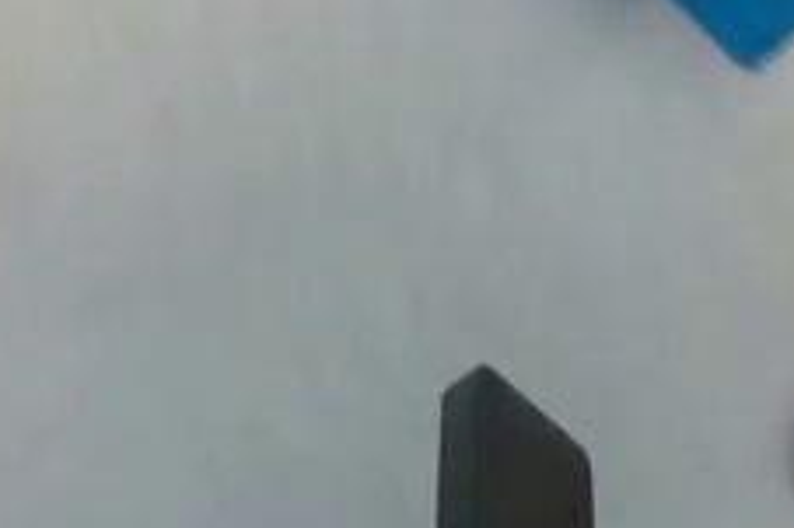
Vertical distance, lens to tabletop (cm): 35.8
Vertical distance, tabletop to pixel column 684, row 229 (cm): 0.0
